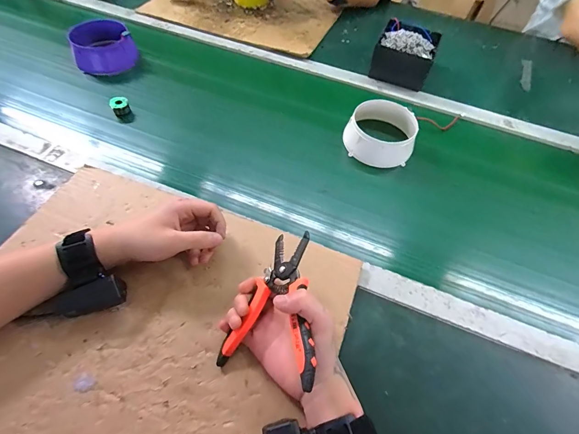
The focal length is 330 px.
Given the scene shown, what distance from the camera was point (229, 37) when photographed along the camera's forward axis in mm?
774

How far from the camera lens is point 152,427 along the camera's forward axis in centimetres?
33.5

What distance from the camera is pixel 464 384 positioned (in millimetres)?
384

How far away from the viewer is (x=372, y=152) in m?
0.578

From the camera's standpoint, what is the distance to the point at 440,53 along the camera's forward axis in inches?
32.97

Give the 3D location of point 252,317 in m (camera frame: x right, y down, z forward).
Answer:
(-0.041, 0.112, 0.369)

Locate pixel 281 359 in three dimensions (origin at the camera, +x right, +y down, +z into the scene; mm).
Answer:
(-9, 153, 355)

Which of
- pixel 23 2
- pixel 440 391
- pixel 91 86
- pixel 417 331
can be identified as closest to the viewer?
pixel 440 391

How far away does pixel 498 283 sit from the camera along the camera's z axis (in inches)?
18.69

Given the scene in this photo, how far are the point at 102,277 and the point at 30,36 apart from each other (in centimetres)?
67.6

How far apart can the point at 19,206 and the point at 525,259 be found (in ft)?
2.462

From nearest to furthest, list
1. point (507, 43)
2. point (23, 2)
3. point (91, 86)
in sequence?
point (91, 86), point (23, 2), point (507, 43)

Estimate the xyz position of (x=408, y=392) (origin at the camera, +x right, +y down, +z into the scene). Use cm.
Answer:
(13.4, 19.8, 37.4)

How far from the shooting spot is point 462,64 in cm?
83.7

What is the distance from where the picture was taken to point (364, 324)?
16.32 inches

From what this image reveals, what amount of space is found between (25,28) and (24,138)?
36.0 cm

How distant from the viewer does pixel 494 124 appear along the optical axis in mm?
663

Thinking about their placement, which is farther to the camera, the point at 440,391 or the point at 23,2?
the point at 23,2

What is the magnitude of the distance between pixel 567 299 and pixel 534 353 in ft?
0.379

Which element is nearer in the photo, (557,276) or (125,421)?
(125,421)

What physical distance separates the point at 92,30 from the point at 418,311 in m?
0.795

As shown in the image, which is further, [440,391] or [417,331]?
[417,331]

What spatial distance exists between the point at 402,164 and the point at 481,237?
0.175 meters
